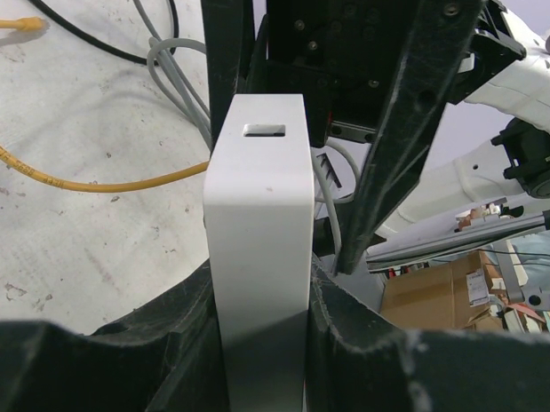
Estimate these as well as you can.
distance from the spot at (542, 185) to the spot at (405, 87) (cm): 36
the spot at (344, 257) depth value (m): 0.17
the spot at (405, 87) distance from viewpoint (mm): 150
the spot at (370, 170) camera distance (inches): 6
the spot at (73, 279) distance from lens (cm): 31
